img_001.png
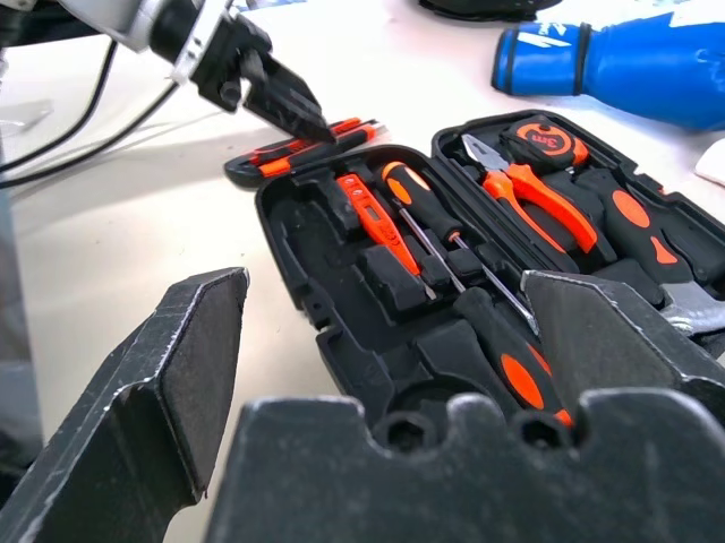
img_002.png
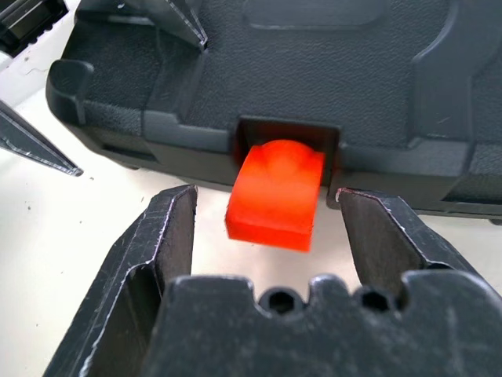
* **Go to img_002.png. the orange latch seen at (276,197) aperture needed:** 1.1 inches
